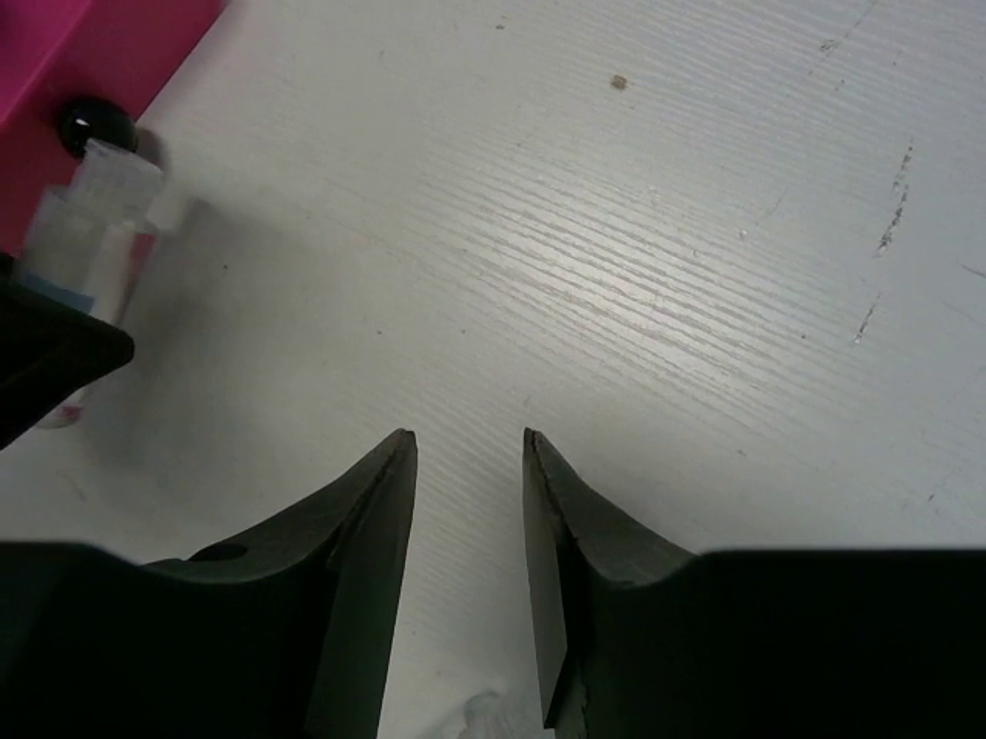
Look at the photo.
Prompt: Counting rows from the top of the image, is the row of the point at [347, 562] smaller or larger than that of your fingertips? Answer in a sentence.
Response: The row number is larger for the point at [347, 562].

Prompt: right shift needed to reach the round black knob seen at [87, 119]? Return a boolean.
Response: false

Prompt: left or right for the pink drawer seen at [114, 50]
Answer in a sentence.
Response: Relative to my fingers, the pink drawer seen at [114, 50] is on my left.

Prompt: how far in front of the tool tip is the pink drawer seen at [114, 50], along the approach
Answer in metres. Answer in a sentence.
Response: The fingertips would come level with the pink drawer seen at [114, 50] after a forward move of 0.186 m.

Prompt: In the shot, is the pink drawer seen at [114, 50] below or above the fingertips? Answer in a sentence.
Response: The pink drawer seen at [114, 50] appears above the fingertips in the shot.

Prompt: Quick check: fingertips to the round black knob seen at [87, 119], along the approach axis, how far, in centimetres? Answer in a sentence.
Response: Looking down the gripper's axis, the fingertips are behind the round black knob seen at [87, 119] by 16.1 cm.

